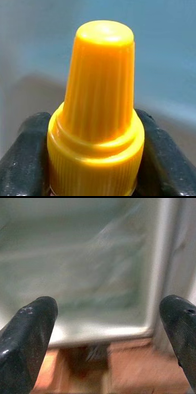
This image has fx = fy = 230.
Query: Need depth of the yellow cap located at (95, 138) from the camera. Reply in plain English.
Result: 2.4 inches.
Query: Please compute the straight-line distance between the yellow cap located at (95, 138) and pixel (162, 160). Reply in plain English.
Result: Around 0.8 inches, point to point.
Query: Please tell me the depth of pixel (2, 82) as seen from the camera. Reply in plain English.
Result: About 6.5 inches.
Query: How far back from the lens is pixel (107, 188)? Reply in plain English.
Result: About 2.5 inches.
